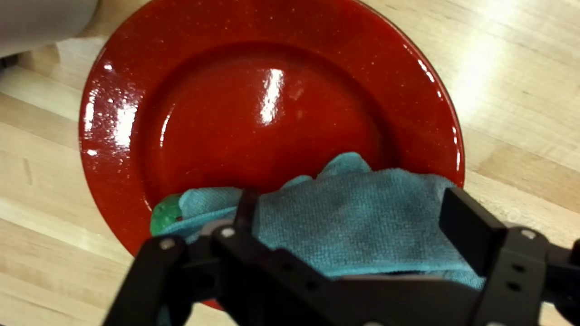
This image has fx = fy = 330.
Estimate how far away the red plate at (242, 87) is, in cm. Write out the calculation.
Actual span ≈ 22.9 cm
Opposite edges: (80, 140), (431, 66)
Apparent span = √((431 − 80)² + (140 − 66)²) = 359 px
Depth = focal length × actual span / apparent span = 330 × 22.9 / 359 = 21.1 cm
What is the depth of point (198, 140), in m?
0.239
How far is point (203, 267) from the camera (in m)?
0.109
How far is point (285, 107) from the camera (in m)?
0.220
